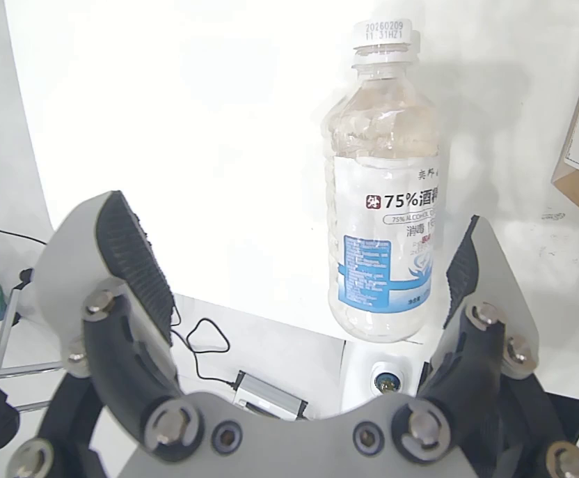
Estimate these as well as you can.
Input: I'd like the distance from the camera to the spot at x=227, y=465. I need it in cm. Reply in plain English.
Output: The distance between the lens and the spot at x=227, y=465 is 5.8 centimetres.
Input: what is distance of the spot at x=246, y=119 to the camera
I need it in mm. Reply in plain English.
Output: The distance from the camera to the spot at x=246, y=119 is 229 millimetres.
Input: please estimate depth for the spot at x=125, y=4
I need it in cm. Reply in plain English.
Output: The camera sees the spot at x=125, y=4 at a depth of 21.4 centimetres.
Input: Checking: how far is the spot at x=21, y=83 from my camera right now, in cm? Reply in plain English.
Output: The camera is separated from the spot at x=21, y=83 by 27.3 centimetres.
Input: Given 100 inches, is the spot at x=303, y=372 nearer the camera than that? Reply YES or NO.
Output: YES
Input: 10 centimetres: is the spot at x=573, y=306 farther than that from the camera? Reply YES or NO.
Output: YES
